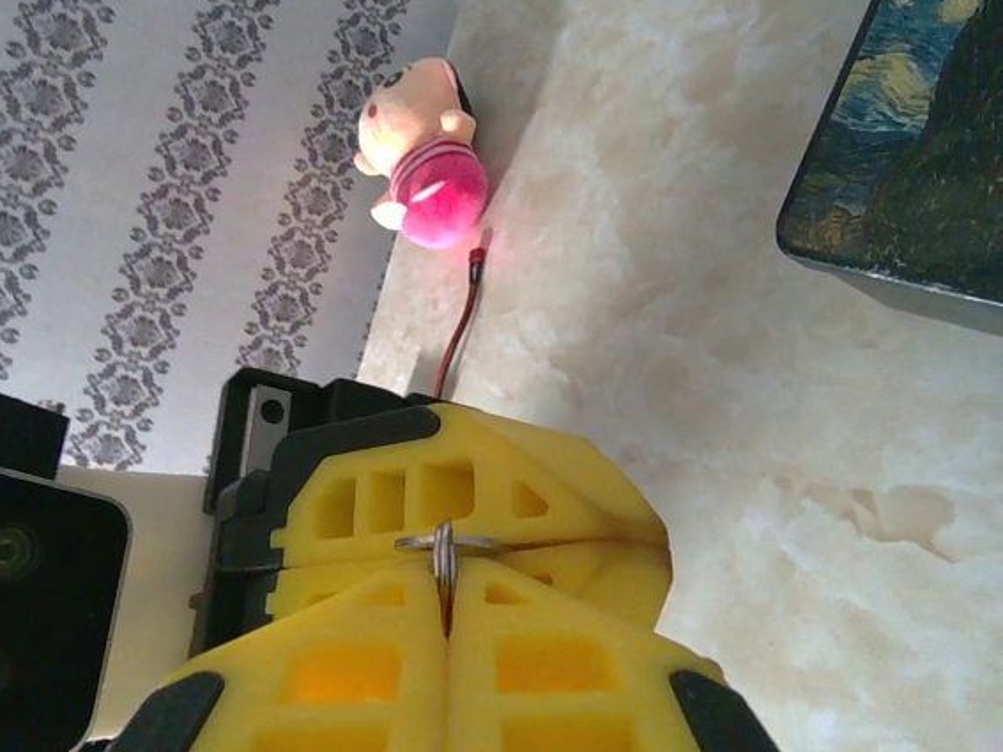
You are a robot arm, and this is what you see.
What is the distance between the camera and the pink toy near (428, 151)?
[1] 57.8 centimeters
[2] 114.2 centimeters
1
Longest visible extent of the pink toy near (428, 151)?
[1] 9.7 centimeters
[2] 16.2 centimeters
2
